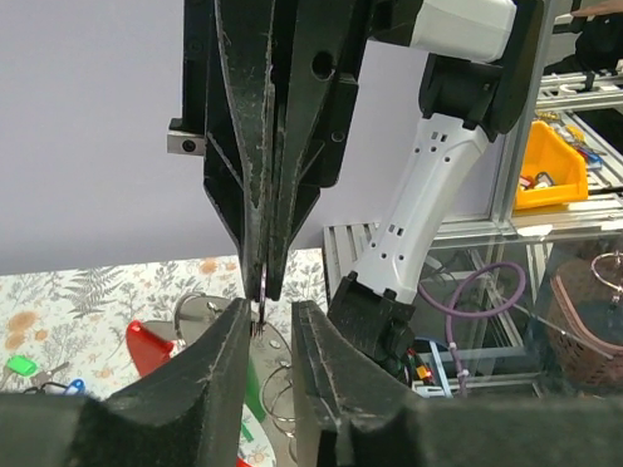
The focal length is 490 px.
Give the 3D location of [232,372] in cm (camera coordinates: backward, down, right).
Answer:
(-9.9, 2.9, -1.6)

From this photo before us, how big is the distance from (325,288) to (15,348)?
46.9 centimetres

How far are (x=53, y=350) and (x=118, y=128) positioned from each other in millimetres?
344

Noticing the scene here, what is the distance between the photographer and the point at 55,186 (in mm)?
784

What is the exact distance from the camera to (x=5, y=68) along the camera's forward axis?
667 millimetres

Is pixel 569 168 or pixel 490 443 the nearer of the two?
pixel 490 443

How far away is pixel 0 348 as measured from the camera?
68.3cm

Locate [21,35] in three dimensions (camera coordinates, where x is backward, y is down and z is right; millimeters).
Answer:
(-643, -270, -395)

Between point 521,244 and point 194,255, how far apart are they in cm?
55.9

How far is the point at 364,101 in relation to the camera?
73.7 centimetres

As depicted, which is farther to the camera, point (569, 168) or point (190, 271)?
point (569, 168)

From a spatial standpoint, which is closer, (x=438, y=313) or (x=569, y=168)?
(x=438, y=313)

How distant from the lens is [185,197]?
2.669 ft

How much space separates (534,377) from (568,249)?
0.271 metres

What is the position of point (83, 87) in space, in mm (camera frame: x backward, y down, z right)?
(-691, -213, -331)

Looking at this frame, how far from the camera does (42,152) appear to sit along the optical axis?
0.746 metres

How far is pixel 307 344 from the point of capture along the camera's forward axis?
0.341 feet

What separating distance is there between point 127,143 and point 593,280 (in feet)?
2.377

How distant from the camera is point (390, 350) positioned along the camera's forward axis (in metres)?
0.510

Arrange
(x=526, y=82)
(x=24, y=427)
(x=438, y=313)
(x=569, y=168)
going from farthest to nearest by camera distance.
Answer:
(x=569, y=168), (x=438, y=313), (x=526, y=82), (x=24, y=427)

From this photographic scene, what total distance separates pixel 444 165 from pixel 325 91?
1.146ft

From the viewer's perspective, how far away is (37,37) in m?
0.646

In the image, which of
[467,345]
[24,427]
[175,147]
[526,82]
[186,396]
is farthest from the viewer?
[467,345]
